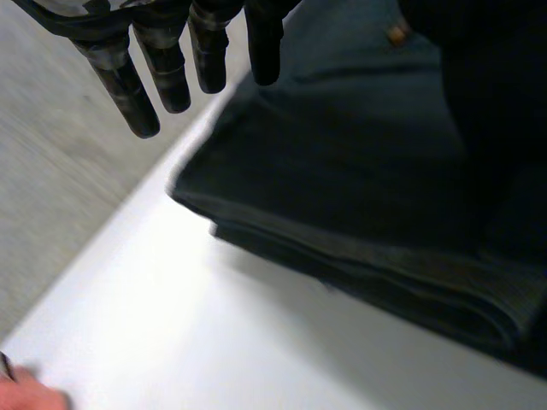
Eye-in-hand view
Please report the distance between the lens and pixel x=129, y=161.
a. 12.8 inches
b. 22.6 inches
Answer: b.
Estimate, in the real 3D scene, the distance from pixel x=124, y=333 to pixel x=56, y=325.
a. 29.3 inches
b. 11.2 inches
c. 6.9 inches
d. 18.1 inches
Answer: c.
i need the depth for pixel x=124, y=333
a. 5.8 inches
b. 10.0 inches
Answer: b.
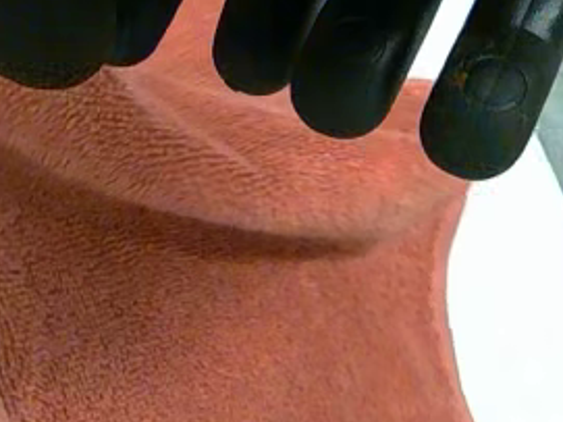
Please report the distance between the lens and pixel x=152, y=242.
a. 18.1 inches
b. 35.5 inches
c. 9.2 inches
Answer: c.
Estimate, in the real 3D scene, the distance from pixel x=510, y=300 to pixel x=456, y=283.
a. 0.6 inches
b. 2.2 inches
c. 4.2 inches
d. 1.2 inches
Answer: b.
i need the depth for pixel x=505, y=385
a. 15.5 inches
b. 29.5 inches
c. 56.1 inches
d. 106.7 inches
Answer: a.
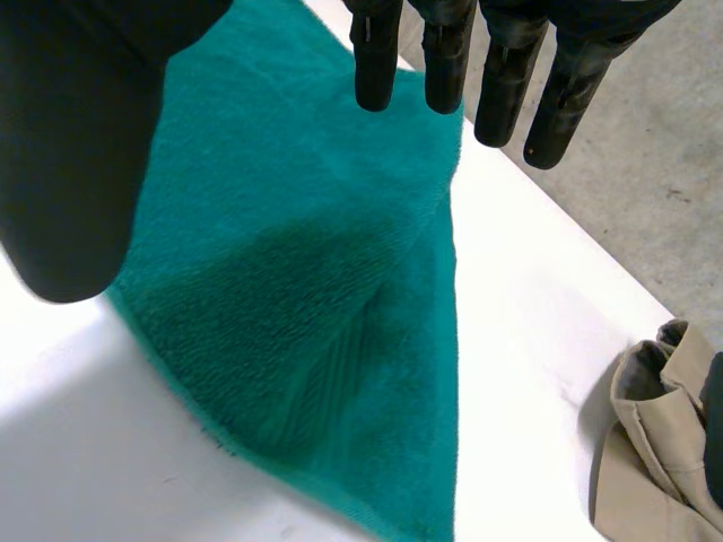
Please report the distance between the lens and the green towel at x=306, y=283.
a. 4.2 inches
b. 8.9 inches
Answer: b.
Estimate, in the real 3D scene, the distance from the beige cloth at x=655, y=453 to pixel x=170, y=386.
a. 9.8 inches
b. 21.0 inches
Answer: a.
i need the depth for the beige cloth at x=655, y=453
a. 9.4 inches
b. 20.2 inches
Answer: a.
